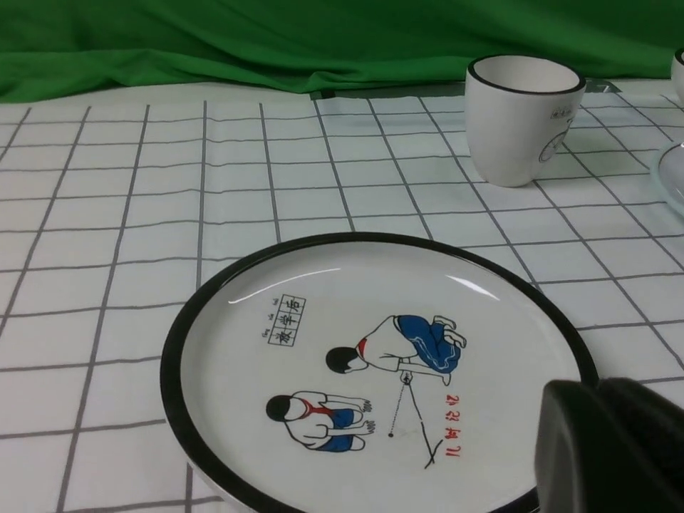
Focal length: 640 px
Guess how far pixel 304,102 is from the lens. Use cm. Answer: 58.5
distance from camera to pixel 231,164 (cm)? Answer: 47.9
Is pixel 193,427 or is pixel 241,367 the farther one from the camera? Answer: pixel 241,367
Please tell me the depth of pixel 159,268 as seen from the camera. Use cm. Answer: 37.2
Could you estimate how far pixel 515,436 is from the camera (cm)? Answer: 27.3
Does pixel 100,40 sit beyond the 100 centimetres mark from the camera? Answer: No
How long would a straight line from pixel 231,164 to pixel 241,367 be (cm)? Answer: 21.9
